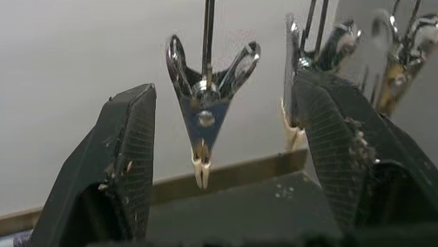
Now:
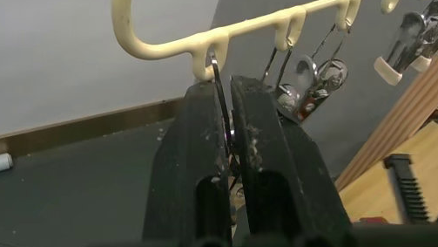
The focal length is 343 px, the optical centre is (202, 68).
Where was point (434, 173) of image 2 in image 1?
out of view
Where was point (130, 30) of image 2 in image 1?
moved
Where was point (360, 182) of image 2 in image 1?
out of view
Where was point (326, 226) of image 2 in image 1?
on the gripper
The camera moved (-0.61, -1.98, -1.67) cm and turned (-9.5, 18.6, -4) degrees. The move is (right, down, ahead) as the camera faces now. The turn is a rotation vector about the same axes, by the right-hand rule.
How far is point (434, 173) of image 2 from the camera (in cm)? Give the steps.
Same point in image 1: out of view, so can't triangulate
Depth ≈ 45.2 cm
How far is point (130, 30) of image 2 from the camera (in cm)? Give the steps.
Same point in image 1: it moved, so can't triangulate
Depth ≈ 9.4 cm
